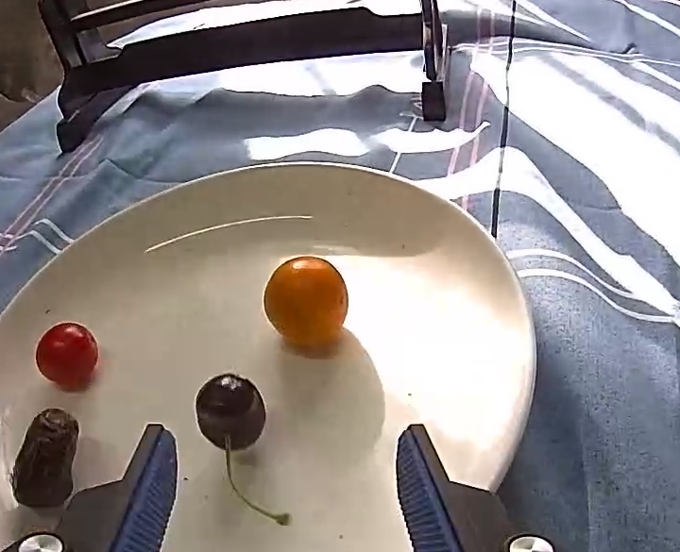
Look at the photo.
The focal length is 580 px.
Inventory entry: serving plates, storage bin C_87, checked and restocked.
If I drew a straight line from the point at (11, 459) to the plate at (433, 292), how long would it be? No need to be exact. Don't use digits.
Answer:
Two hundred eight millimetres
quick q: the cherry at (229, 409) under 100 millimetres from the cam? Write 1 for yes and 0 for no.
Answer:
0
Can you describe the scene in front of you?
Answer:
I see a pale plate holding a few small items: an orange round fruit, a small red one, a dark one with a green stem and a dark brown, wrinkled, elongated piece. The plate sits on a blue cloth in patchy sunlight, with a dark frame-like object behind it. My two gripper fingers are visible at the bottom.
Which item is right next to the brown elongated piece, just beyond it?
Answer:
The small red round fruit
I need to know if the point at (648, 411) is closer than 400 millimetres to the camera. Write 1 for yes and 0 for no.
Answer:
1
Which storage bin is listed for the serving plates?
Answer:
The serving plates are listed in storage bin C_87.
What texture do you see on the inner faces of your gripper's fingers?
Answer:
Fine ridges
